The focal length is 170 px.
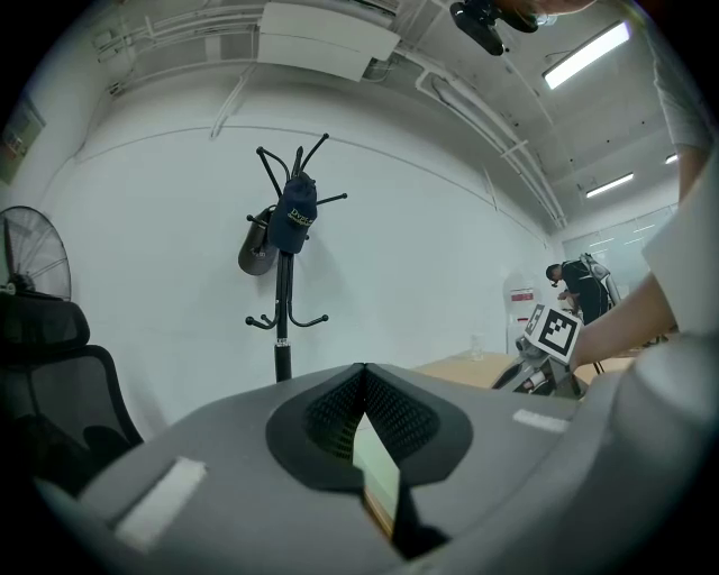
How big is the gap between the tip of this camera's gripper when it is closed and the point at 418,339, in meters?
0.825

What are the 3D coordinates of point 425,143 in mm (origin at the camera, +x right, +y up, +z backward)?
(586, 1307, -1249)

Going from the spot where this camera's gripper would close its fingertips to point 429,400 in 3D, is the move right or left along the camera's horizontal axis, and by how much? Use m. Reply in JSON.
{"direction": "right", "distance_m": 0.019}

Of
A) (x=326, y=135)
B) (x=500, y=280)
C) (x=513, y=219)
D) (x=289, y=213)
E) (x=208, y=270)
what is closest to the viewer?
(x=289, y=213)

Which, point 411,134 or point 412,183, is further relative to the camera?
point 411,134

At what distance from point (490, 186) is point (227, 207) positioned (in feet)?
8.103

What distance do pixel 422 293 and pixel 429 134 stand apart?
170.1 centimetres

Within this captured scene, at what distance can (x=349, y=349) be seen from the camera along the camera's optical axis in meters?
0.706

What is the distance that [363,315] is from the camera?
0.756 meters

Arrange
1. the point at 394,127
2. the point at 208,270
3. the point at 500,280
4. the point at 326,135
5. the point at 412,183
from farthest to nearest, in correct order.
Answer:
the point at 500,280 > the point at 394,127 > the point at 412,183 > the point at 208,270 > the point at 326,135

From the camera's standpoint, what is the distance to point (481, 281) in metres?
1.148

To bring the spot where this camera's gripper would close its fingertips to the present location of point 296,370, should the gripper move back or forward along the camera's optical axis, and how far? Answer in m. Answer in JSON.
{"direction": "forward", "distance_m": 0.500}

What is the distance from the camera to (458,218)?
1.169 m

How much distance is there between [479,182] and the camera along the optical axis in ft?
4.889

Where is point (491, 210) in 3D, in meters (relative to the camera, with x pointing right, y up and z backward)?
(1.376, 0.779, -1.460)

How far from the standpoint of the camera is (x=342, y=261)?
2.498ft

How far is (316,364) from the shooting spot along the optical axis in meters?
0.643

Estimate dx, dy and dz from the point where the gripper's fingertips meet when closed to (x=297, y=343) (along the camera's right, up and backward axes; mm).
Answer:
(-268, -185, -523)

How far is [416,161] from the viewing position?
1.118 meters

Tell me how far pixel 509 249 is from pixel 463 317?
1206 mm

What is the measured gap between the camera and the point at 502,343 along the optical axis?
1.167 metres

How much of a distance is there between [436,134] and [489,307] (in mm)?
1854

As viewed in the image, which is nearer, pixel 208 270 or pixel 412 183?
pixel 208 270

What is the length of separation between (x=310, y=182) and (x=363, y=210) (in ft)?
1.416

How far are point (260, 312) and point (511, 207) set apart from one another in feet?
9.894

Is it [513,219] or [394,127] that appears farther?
[513,219]

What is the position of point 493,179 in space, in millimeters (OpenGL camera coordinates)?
(1786, 1422, -1731)
